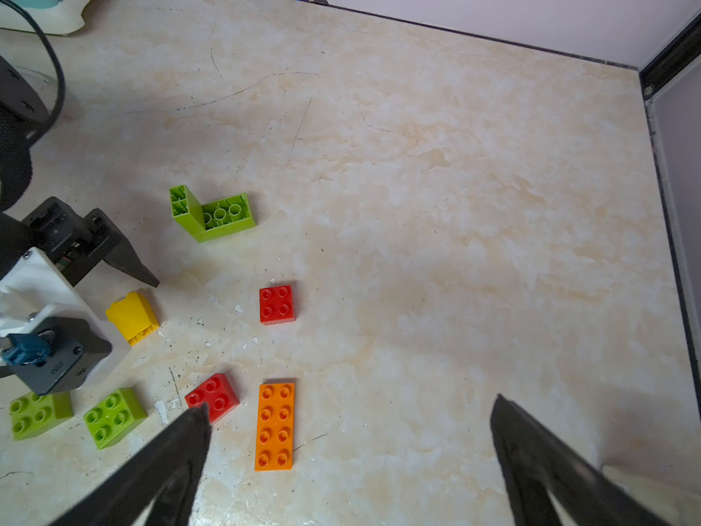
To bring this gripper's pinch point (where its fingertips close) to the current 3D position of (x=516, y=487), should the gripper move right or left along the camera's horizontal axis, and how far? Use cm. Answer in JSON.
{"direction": "right", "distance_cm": 4.8}

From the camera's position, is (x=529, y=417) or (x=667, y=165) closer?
(x=529, y=417)

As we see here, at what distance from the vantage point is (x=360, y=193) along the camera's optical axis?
0.36 meters

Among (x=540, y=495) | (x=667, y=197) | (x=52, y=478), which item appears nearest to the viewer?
(x=540, y=495)

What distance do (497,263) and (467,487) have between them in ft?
0.68

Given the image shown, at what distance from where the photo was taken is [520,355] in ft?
1.00

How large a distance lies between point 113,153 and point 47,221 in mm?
183

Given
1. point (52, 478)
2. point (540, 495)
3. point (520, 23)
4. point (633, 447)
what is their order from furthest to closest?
1. point (520, 23)
2. point (633, 447)
3. point (52, 478)
4. point (540, 495)

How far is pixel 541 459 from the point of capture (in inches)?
3.06

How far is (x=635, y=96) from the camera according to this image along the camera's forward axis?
0.43m

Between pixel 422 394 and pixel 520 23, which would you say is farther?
pixel 520 23

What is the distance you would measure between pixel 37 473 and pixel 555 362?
1.593ft

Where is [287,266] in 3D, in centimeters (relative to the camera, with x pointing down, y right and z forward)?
(0.3, -7.0, 32.5)

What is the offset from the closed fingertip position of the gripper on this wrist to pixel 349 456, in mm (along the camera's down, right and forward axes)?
(115, -1, 174)

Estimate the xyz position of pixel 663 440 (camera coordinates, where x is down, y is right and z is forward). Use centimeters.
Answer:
(15.7, 29.8, 28.6)

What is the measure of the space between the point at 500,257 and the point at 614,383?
15.5 cm

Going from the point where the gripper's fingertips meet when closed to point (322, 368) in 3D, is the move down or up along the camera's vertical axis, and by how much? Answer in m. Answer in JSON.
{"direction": "down", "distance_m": 0.049}

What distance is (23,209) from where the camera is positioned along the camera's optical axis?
33.3 cm

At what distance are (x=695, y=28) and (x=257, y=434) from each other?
74.0cm

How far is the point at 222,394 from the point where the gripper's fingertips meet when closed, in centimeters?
21.1

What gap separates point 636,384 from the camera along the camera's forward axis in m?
0.30

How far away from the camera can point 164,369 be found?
0.29 meters

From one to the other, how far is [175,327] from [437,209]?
312 millimetres

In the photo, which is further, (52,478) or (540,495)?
(52,478)

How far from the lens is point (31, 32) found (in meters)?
0.41

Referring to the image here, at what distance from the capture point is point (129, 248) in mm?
251

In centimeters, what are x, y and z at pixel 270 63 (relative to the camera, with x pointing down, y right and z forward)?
(-27.1, -11.6, 42.0)
